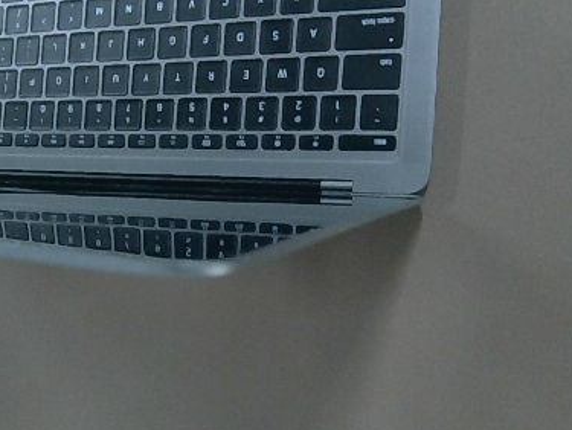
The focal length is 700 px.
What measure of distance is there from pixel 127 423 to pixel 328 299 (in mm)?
129

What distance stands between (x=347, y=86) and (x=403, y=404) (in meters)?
0.146

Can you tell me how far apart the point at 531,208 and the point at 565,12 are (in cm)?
8.2

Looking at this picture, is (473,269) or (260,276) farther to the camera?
(260,276)

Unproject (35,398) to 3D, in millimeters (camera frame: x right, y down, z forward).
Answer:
(-140, 103, 387)

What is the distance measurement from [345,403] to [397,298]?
0.055 meters

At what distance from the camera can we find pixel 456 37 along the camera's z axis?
316 millimetres

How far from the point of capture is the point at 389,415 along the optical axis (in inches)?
12.54

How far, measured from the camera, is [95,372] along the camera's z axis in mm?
374

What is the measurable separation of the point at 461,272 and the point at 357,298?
48 millimetres

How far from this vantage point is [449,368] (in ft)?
1.020

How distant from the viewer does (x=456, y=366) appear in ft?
1.016

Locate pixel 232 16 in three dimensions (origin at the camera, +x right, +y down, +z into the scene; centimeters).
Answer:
(-2.7, -9.9, 34.8)

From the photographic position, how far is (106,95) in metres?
0.372

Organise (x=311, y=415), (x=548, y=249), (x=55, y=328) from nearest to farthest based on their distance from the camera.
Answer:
(x=548, y=249), (x=311, y=415), (x=55, y=328)

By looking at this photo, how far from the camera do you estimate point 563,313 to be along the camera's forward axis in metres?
0.296

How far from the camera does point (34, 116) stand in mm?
389

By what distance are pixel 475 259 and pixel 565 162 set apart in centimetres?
5.4

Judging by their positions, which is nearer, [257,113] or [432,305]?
[432,305]

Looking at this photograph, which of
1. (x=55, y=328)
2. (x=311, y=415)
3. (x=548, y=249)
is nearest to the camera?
(x=548, y=249)

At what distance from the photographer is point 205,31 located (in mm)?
353

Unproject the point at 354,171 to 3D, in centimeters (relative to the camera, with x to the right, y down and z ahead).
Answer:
(3.1, -2.0, 32.3)

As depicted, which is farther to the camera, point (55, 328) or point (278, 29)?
point (55, 328)
